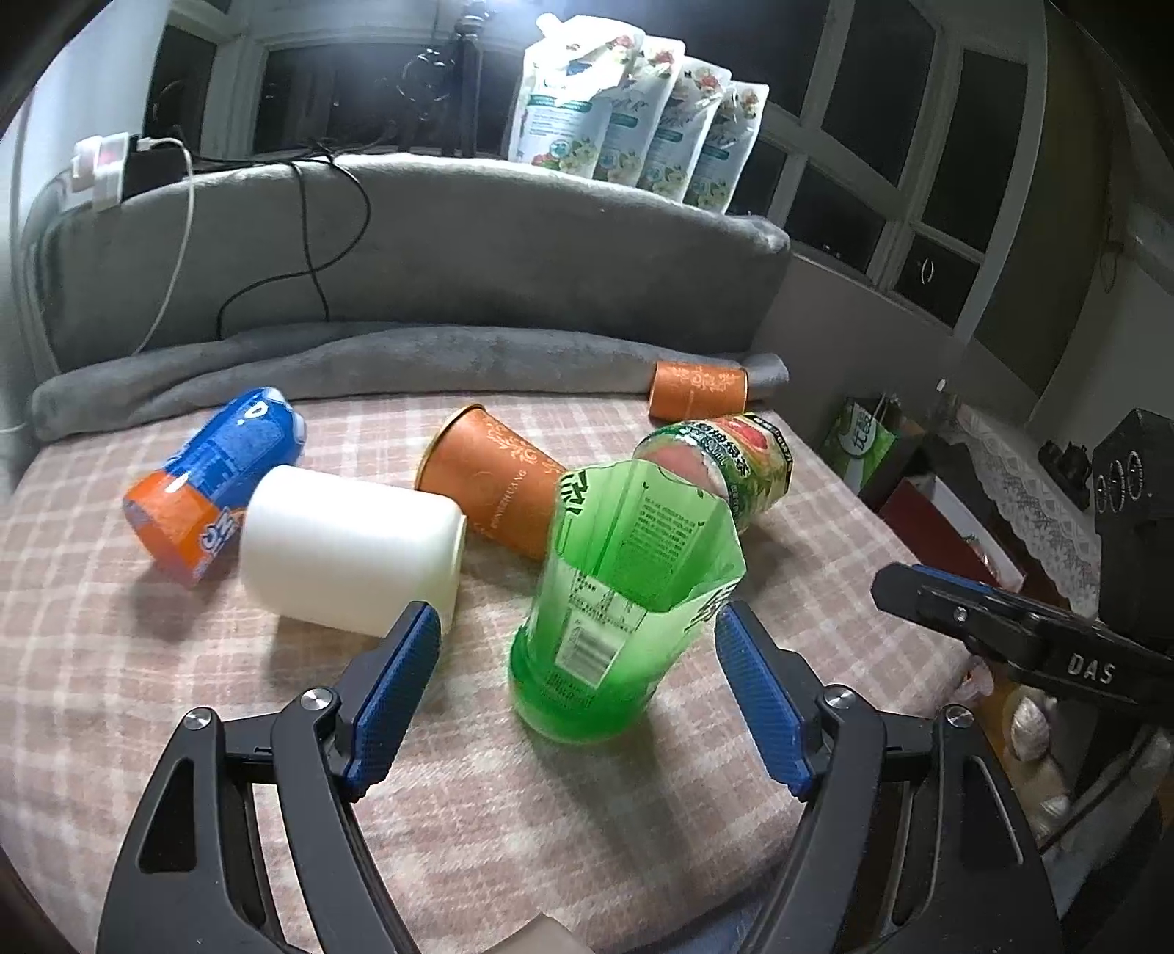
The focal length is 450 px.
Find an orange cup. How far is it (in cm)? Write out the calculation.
Location: (503, 481)
Edges: (470, 524), (527, 442)
Apparent size = sqrt((527 - 470)^2 + (524 - 442)^2) = 100 px
Physical size: about 5.4 cm
Distance from the camera = focal length * physical size / apparent size = 450 * 5.4 / 100 = 24.3 cm
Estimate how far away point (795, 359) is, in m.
0.569
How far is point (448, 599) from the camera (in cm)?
17.8
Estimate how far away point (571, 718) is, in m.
0.157
